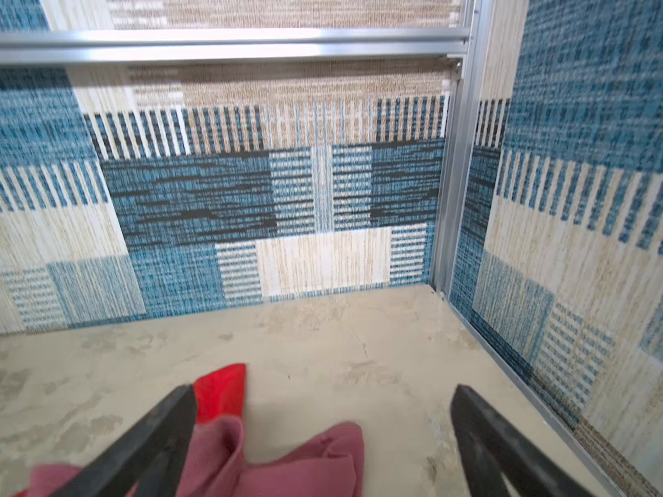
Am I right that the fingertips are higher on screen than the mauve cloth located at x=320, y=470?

Yes

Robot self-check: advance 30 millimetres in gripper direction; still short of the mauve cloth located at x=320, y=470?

Yes

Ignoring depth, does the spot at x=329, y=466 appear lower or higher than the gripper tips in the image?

Lower

